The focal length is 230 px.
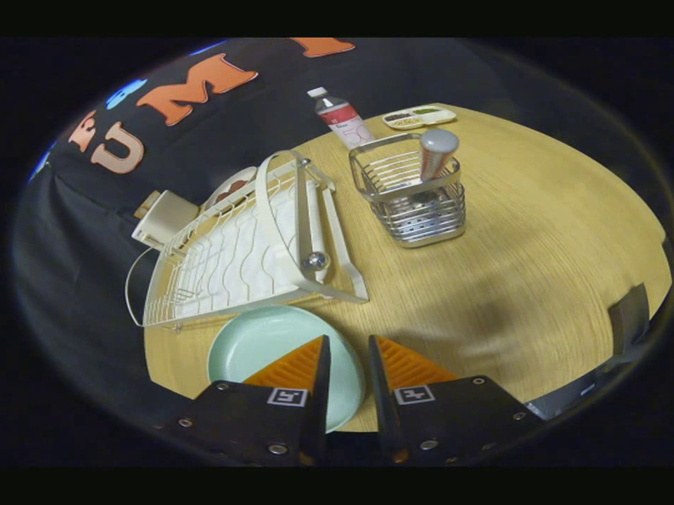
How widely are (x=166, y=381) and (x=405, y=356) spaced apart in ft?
1.784

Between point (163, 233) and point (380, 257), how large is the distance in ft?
1.891

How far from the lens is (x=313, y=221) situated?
314 mm

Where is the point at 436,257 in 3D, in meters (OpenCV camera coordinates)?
(0.103, 0.006, 0.224)

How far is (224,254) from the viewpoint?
1.341 feet

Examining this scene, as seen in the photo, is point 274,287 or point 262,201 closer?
point 262,201

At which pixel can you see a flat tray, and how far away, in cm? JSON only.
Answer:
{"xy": [420, 116], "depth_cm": 37.4}

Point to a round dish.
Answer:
(231,189)

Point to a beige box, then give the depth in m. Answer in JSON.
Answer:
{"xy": [164, 217], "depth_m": 0.502}

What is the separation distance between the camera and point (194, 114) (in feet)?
1.468

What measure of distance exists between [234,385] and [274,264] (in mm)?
259

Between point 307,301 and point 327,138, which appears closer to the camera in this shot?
point 307,301

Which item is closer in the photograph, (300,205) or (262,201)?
(262,201)

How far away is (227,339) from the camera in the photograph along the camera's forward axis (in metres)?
0.262

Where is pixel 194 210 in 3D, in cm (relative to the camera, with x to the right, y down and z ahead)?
(-45.4, -15.7, 62.2)

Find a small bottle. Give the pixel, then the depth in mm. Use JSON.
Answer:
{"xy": [343, 119], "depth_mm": 325}

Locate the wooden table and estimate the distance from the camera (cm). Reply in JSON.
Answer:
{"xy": [515, 266], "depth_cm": 17.6}

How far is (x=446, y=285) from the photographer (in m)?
0.204

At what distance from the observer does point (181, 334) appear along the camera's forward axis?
36.7cm

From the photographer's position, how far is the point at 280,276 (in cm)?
30.5

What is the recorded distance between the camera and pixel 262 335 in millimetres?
255

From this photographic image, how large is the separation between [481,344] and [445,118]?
42.6cm

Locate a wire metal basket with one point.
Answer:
(417,203)
